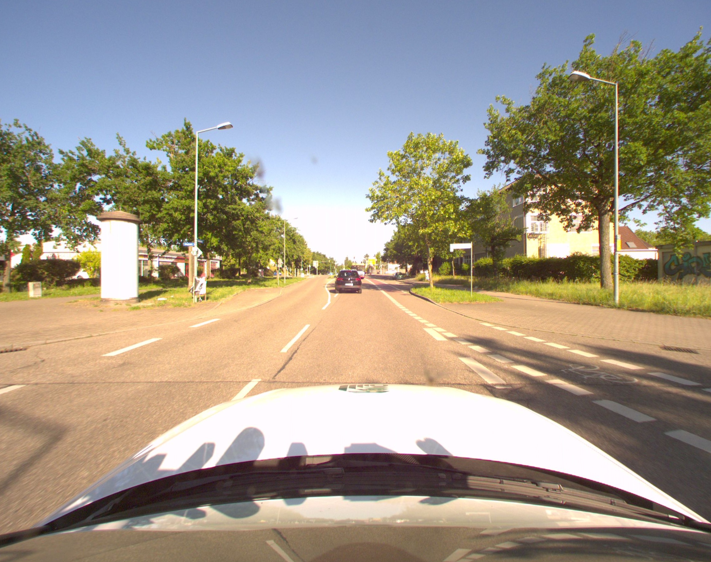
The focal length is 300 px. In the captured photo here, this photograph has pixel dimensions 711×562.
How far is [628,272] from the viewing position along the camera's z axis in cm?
2011

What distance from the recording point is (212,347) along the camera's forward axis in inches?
252

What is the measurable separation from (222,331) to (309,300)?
8330 millimetres

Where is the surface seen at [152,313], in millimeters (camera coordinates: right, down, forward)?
(-7632, 1185, 11509)

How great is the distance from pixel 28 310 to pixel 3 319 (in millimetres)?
2100

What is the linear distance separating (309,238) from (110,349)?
6051 centimetres

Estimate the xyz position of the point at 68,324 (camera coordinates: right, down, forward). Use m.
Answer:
(-8.81, 1.29, 9.43)

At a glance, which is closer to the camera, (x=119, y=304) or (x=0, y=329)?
(x=0, y=329)

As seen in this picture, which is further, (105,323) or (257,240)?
(257,240)

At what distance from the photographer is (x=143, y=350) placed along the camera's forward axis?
6.38m

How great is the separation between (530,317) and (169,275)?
35657 mm

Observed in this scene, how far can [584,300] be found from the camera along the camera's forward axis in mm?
12364

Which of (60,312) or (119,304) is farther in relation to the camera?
(119,304)

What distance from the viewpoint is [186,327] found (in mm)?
8844

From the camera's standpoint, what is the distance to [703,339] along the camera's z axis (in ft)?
21.5

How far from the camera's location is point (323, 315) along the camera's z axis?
1074cm

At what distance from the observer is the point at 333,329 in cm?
810

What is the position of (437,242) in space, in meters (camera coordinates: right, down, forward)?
(6.22, -2.90, 22.56)

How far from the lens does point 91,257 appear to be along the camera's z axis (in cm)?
3518

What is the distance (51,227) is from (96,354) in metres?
17.4

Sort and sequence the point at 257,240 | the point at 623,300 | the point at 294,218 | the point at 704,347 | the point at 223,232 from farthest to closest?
the point at 294,218, the point at 257,240, the point at 223,232, the point at 623,300, the point at 704,347

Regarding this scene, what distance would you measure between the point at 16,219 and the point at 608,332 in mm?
28118

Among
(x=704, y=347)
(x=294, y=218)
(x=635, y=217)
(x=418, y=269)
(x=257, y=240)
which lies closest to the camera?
(x=704, y=347)
